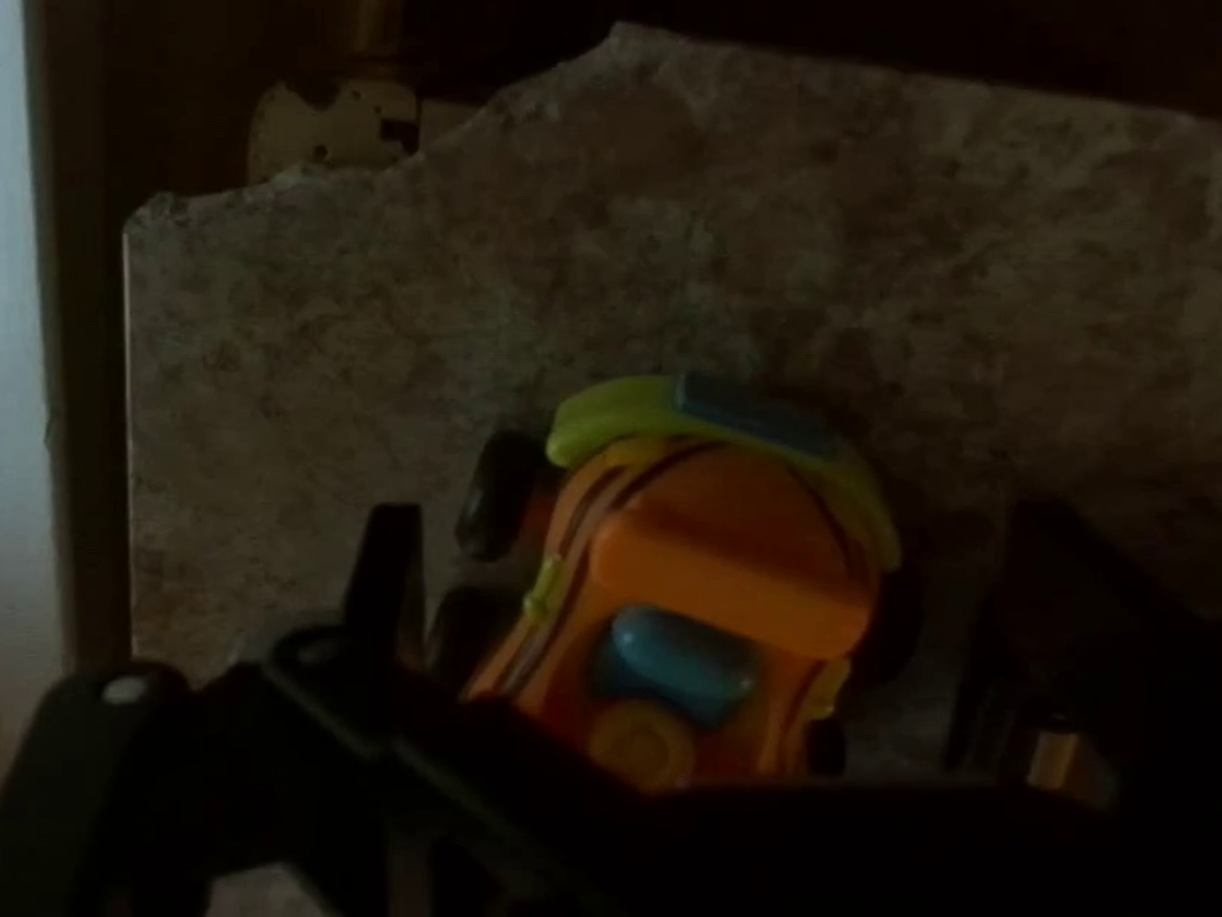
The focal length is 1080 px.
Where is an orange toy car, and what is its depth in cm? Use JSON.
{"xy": [695, 524], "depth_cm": 18.1}
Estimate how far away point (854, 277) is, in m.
0.22
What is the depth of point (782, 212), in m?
0.22
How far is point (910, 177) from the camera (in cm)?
21.0
